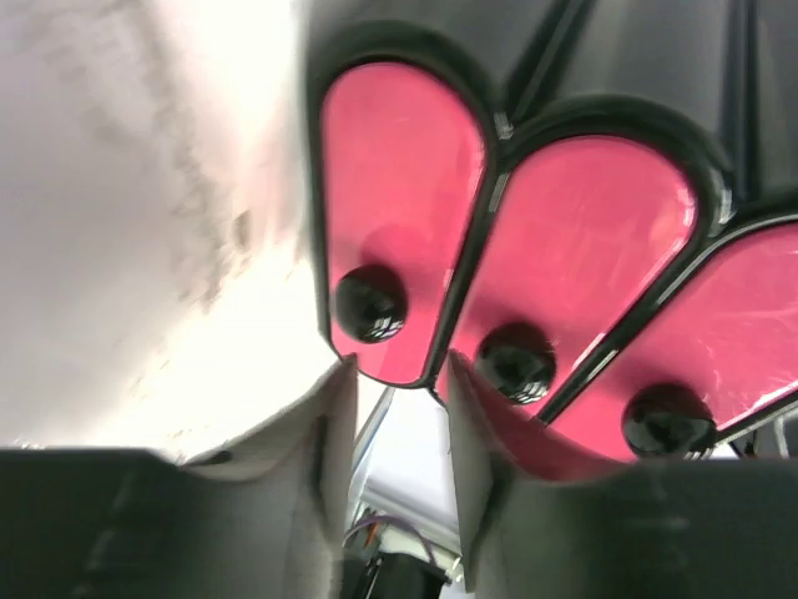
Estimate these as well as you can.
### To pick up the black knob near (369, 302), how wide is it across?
2.7 cm.

